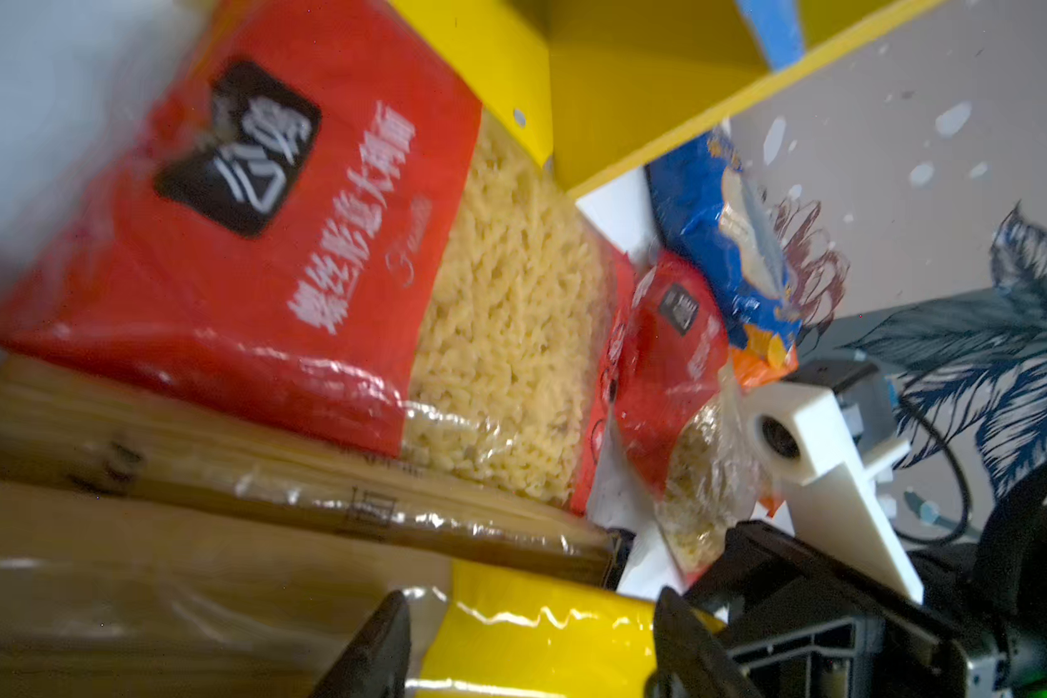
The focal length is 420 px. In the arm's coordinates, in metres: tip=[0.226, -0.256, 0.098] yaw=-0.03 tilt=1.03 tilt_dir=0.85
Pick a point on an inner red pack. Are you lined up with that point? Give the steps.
Inner red pack: pixel (238, 279)
Going straight down, the gripper lands at: (455, 591)
Error right in the image ≈ -0.054 m
Error up in the image ≈ 0.072 m
Image right, in the arm's axes = (cos(yaw), sin(yaw)) = (cos(-0.03), sin(-0.03)) = (1.000, -0.030)
Image up, in the arm's axes = (-sin(yaw), cos(yaw)) = (0.030, 1.000)
Move = error right × image right + error up × image up = -0.054 × (1.000, -0.030) + 0.072 × (0.030, 1.000) = (-0.052, 0.074) m
Target = tip + move = (0.226, -0.256) + (-0.052, 0.074) = (0.174, -0.182) m
Length of the move = √((-0.052)² + 0.074²) = 0.090 m
Lined up (within 0.02 m)? 0.090 ≥ 0.02, so no
